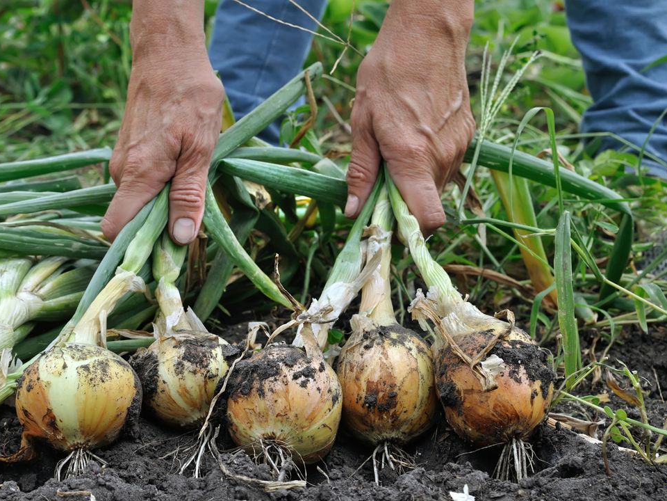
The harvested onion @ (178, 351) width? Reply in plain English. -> Somewhere near 0.071 m.
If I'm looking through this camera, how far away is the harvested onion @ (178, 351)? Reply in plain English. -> I'd estimate 0.770 m.
